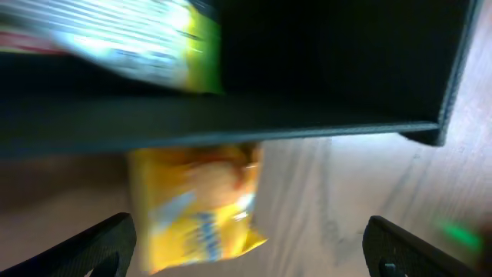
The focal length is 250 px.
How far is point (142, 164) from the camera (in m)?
0.099
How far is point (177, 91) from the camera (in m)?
0.082
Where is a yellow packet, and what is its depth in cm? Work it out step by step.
Pixel: (194, 185)
Edge pixels: (137, 212), (253, 201)
Apparent size = √((253 − 137)² + (212 − 201)²) = 117 px
True size ≈ 5.1 cm
Distance = focal length × true size / apparent size = 250 × 5.1 / 117 = 10.9 cm
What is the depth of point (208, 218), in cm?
11.0
